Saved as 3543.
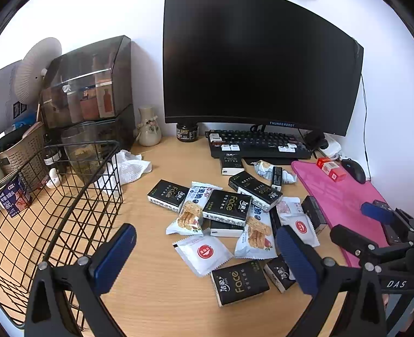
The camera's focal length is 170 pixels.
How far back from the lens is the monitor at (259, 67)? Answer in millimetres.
285 millimetres.
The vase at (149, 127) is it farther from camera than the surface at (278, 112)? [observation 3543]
Yes.
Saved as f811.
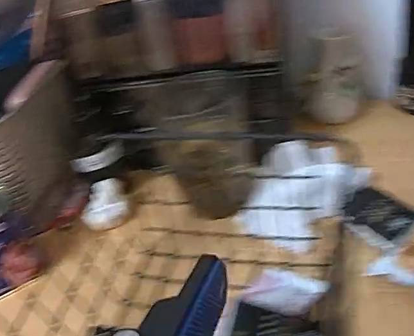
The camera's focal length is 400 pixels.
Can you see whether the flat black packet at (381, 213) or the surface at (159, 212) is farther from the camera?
The surface at (159, 212).
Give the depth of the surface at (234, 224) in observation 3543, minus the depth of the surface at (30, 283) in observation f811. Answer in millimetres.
-143 millimetres.
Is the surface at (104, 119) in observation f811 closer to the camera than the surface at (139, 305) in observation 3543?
No.
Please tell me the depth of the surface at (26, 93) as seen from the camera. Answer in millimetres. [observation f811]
365 millimetres.
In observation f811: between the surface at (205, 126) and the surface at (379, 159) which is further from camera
The surface at (379, 159).
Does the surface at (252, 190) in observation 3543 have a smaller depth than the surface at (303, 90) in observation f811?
Yes.
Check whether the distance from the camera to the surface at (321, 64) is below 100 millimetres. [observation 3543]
No.
